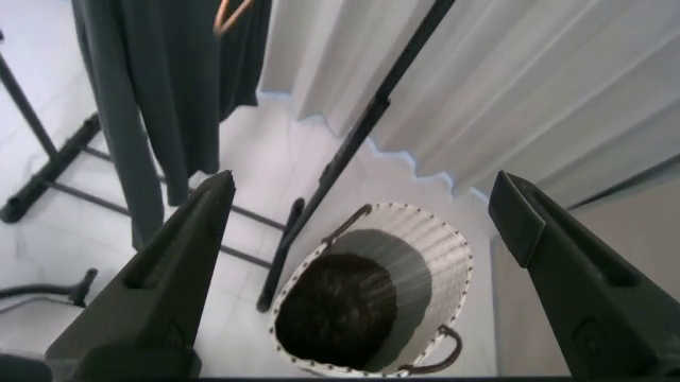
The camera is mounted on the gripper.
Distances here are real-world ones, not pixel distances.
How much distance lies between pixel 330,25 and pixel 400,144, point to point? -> 58.1 cm.
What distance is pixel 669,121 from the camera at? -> 107.0 cm.
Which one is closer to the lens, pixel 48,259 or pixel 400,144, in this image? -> Pixel 48,259.
